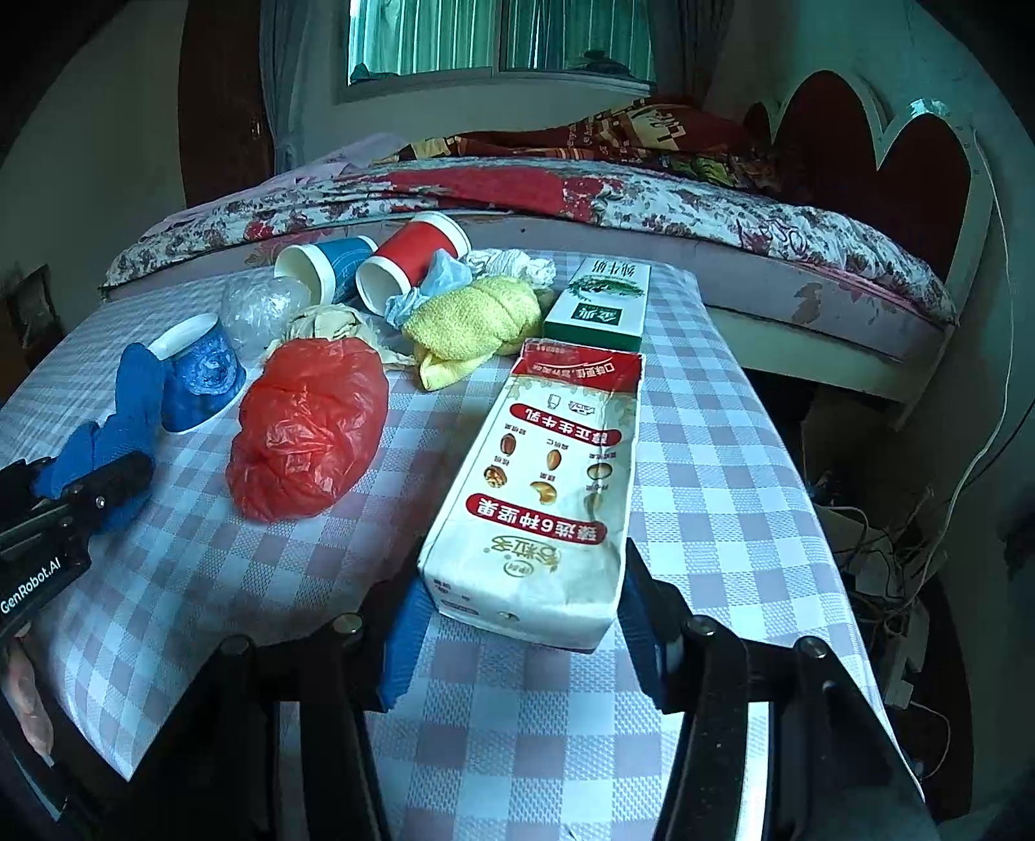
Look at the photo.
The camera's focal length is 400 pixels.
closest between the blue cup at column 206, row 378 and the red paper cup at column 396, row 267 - The blue cup.
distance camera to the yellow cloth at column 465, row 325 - 20.3 cm.
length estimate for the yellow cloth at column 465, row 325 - 7.4 cm.
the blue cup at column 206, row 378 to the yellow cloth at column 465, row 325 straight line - 17.1 cm.
